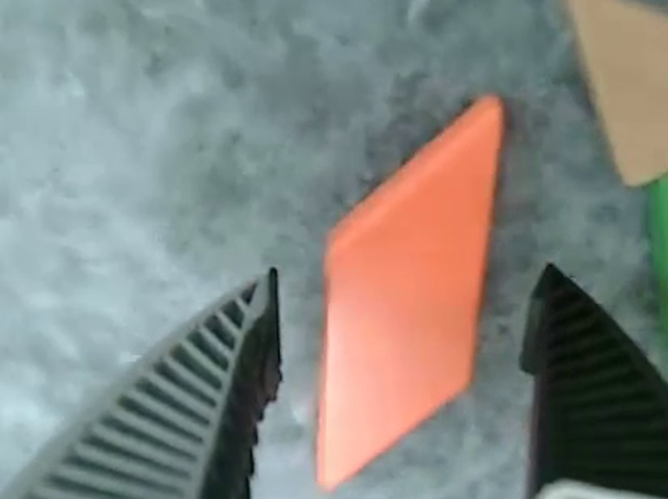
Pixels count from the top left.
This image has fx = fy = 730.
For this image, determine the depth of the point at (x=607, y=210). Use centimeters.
13.2 cm.
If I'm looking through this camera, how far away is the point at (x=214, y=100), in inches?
5.0 in.
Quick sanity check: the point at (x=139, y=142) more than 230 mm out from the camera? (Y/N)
N.
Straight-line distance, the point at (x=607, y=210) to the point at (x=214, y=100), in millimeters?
73 mm.
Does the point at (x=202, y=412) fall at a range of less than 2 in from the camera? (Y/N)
N.
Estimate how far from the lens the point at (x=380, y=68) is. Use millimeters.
124 mm.
